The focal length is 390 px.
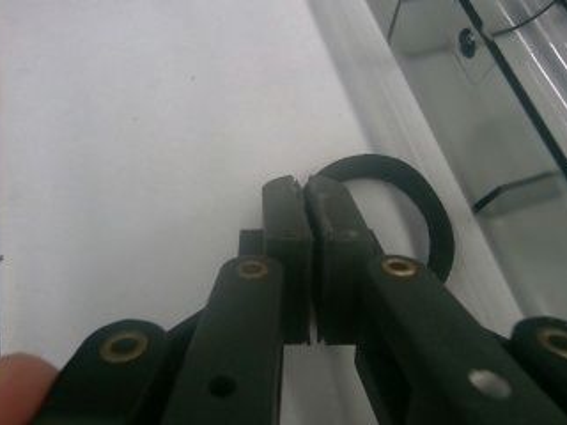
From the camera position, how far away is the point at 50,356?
9.9cm

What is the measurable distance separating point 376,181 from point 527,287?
0.049m

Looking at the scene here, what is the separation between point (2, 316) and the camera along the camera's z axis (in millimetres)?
103

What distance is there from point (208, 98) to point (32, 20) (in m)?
0.077

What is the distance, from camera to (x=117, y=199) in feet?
0.375

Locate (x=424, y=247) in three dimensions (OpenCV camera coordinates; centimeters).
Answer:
(3.6, 0.9, 9.9)

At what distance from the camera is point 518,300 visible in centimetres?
10.3

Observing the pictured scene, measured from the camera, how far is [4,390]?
0.162ft

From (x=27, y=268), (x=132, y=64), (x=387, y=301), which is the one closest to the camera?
(x=387, y=301)

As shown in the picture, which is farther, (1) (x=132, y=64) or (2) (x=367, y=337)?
(1) (x=132, y=64)

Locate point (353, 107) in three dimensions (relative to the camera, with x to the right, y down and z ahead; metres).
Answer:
(0.022, -0.034, 0.124)

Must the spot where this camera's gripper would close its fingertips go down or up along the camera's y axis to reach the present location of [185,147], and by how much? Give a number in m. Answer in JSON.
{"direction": "up", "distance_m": 0.027}

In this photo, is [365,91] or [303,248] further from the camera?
[365,91]

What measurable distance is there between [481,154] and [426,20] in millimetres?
54

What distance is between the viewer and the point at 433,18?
5.28 inches

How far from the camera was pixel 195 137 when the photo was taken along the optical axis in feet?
0.398

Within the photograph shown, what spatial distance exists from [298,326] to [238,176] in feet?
0.176

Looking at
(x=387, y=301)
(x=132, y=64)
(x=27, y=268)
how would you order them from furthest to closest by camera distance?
(x=132, y=64)
(x=27, y=268)
(x=387, y=301)

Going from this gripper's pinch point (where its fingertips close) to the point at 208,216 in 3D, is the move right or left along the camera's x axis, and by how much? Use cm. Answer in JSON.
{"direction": "left", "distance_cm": 2.8}

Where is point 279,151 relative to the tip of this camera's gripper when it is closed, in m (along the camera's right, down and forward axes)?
(-0.007, -0.025, 0.007)

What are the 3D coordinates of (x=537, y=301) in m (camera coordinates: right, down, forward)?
(0.067, 0.023, 0.102)

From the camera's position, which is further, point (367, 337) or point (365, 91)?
point (365, 91)

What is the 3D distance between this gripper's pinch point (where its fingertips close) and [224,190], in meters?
0.027

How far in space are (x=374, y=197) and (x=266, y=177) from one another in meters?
0.033

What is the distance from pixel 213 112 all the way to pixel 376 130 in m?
0.052

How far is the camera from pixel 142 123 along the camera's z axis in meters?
0.123

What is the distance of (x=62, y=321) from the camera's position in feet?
0.335
